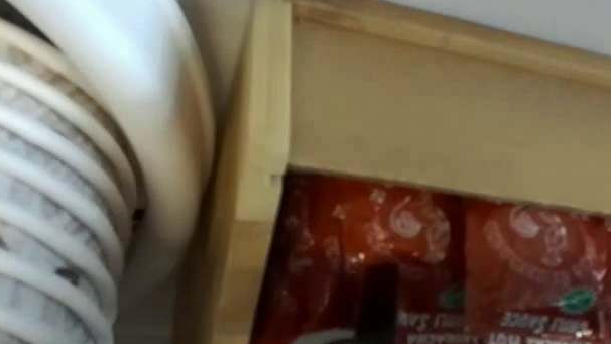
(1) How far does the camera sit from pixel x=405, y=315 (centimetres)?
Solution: 15.5 cm
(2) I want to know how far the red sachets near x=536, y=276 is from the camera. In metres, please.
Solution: 0.155 m
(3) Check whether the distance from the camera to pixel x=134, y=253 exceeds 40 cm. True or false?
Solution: false
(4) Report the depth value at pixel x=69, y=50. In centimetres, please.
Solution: 14.6 cm
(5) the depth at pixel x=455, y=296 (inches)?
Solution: 6.1 in
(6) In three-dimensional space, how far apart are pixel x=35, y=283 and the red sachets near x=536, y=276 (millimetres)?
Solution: 98 mm
